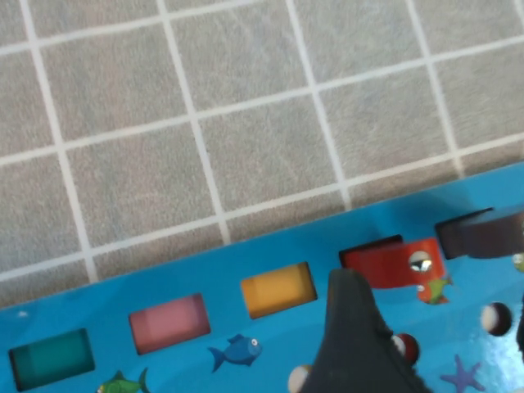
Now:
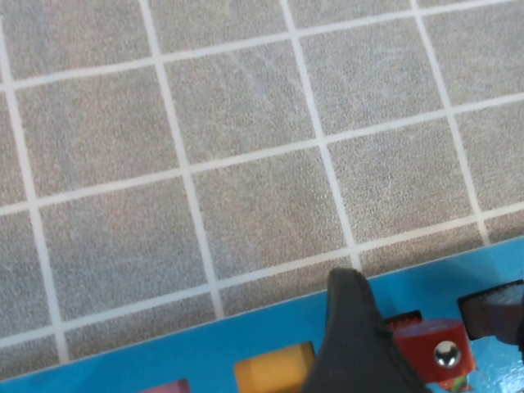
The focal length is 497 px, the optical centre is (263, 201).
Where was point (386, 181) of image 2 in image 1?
[371, 124]
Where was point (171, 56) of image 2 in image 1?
[176, 14]
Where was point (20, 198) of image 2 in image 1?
[48, 142]
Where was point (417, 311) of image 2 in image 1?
[399, 235]
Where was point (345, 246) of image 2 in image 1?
[335, 181]
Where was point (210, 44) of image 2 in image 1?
[212, 3]
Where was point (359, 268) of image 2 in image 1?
[349, 201]
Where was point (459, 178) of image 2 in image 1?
[437, 120]
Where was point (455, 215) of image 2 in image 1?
[434, 153]
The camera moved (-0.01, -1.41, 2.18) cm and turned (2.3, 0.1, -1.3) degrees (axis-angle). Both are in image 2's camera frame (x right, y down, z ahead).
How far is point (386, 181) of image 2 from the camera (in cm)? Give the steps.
Same point in image 1: (371, 124)
Lens distortion: small
Without the rotation = (371, 124) rotated by (-2.3, -0.1, 1.3) degrees = (371, 147)
Parallax in y = 147 - 181 = -34 px
Pixels from centre = 147 - 201 = -54 px
Depth = (focal length · move down - pixels from centre · move ahead) / parallax = (497 · (-1.41) - (-54) · 2.18) / (-34) = (-700.77 - (-117.72)) / (-34) = -583.05 / (-34) = 17.1 cm
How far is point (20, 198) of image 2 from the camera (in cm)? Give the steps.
Same point in image 1: (48, 142)
Lens distortion: small
Without the rotation = (48, 142) rotated by (-2.3, -0.1, 1.3) degrees = (49, 157)
Parallax in y = 157 - 198 = -41 px
Pixels from centre = 157 - 201 = -44 px
Depth = (focal length · move down - pixels from centre · move ahead) / parallax = (497 · (-1.41) - (-44) · 2.18) / (-41) = (-700.77 - (-95.92)) / (-41) = -604.85 / (-41) = 14.8 cm
